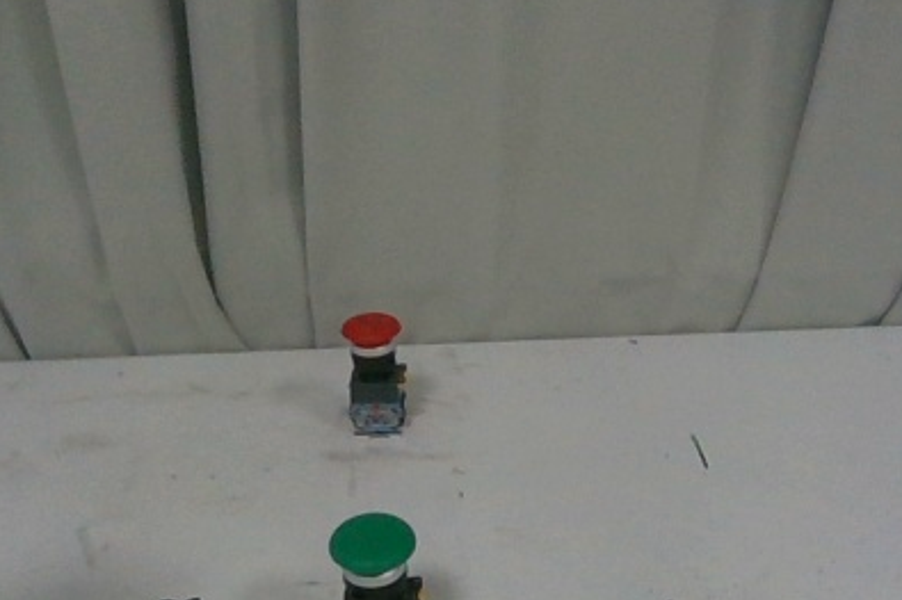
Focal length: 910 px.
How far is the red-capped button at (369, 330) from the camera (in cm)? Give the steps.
Real size ≈ 3.7 cm
Edges: (343, 330), (400, 330)
Apparent size = 400 − 343 = 57 px
Distance from the camera = focal length × real size / apparent size = 910 × 3.7 / 57 = 59.1 cm
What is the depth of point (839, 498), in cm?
53.8
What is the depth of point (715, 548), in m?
0.502
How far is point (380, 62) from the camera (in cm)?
57.4
